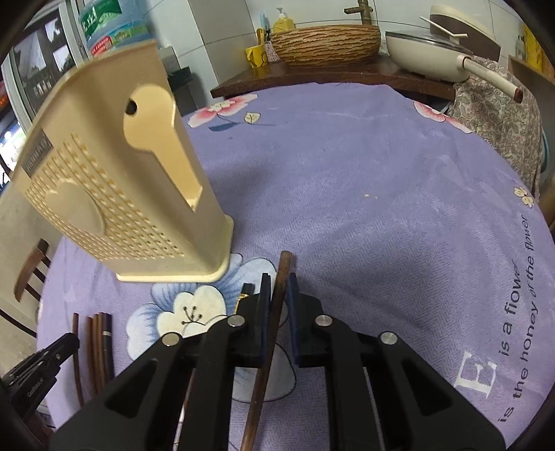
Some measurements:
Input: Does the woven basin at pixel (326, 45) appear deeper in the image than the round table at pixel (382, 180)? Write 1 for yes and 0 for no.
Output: 1
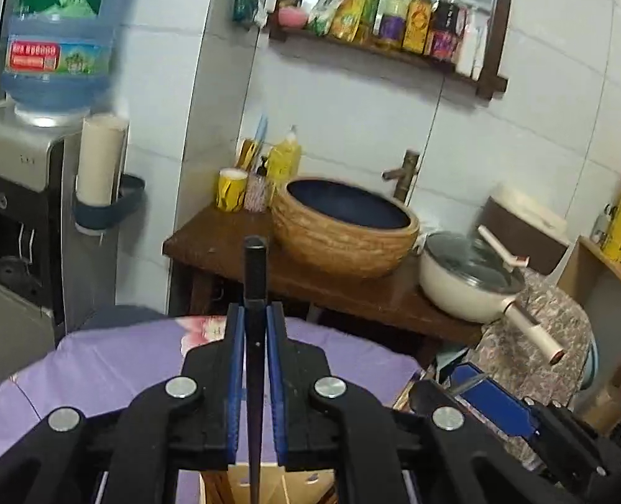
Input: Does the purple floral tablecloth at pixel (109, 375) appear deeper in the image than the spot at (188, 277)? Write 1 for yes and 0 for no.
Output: 0
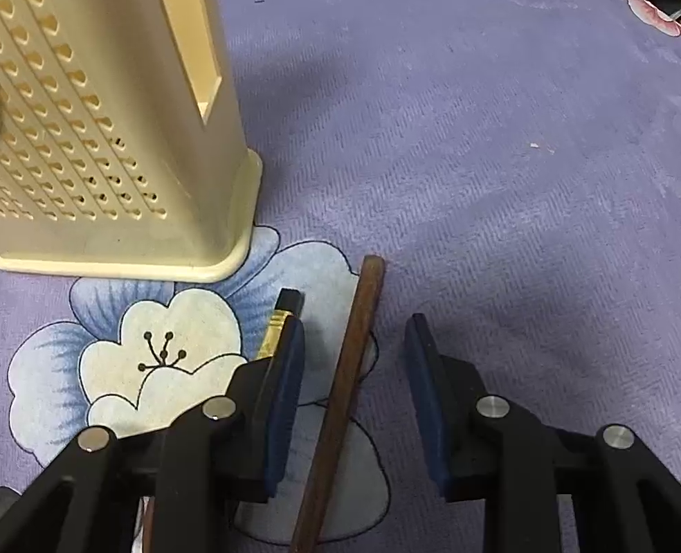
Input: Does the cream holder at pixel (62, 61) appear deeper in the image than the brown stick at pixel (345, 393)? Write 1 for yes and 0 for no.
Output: 0
